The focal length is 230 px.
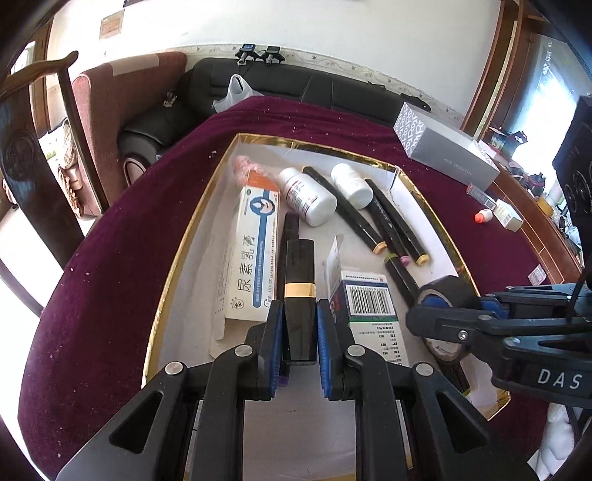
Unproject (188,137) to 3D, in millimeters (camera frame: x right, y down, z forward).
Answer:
(-167, -176, 291)

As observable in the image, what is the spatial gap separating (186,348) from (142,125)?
124.6cm

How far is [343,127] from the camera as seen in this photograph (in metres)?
0.492

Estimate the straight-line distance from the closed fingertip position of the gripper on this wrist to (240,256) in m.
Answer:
0.047

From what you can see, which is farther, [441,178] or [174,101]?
[174,101]

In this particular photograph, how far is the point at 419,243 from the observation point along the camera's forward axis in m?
0.215

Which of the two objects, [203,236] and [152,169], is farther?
[152,169]

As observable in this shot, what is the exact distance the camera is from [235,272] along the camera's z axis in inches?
5.21

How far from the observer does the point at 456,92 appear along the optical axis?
116.8 cm

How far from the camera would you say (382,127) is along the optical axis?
23.13 inches

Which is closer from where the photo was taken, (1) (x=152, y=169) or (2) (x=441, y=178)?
(1) (x=152, y=169)

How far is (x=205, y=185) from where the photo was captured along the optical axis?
0.227m

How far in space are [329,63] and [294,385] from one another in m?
1.780

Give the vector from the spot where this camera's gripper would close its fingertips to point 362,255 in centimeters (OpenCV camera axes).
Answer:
(6.0, -3.0, 7.1)

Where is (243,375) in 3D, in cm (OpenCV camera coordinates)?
(-1.8, 4.3, 6.9)

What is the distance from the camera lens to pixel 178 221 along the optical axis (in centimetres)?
18.1

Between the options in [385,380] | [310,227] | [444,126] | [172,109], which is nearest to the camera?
[385,380]

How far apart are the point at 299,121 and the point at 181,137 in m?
0.924

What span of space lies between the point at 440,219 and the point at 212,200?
31.7 cm

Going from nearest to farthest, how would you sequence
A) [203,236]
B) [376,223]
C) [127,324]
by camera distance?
[127,324]
[203,236]
[376,223]

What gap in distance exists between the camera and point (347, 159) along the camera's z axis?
278 millimetres

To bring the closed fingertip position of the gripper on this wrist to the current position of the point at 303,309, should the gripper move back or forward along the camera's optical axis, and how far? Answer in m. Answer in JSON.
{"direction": "back", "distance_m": 0.022}

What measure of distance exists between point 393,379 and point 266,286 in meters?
0.089

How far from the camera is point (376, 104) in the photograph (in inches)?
47.90

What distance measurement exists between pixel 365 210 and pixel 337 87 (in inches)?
53.61

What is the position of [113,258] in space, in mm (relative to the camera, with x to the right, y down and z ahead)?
(-144, 6, 135)

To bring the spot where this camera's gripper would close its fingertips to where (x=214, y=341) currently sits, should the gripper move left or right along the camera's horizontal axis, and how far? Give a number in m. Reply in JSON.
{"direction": "left", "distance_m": 0.048}
